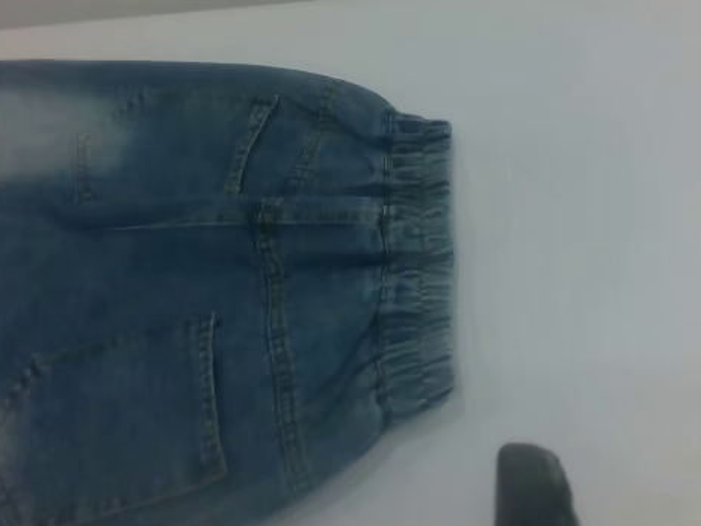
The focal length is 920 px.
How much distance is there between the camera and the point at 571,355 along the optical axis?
19.66 inches

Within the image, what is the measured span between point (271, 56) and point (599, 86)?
247 mm

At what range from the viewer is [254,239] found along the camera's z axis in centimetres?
56.3

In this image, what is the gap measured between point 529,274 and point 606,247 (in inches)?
1.97

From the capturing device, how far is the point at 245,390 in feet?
1.615

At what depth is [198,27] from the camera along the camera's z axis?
747 mm

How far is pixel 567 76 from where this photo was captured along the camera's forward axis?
0.645 m

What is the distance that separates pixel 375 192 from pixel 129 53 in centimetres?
27.5

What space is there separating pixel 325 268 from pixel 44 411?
0.564ft

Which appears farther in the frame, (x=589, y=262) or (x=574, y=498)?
(x=589, y=262)

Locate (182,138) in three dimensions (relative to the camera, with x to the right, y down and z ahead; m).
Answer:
(-0.118, -0.088, 0.651)

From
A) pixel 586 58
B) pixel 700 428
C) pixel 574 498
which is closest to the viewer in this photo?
pixel 574 498

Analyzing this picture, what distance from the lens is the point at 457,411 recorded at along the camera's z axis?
48.7 cm

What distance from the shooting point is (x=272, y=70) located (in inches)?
26.80

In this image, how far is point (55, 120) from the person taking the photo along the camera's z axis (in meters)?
0.683

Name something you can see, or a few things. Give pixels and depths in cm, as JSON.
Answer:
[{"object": "waistband", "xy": [414, 271], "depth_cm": 53.7}]

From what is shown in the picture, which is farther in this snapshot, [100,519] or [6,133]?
[6,133]

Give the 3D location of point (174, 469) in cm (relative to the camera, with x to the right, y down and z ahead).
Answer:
(-8.9, 10.5, 47.3)
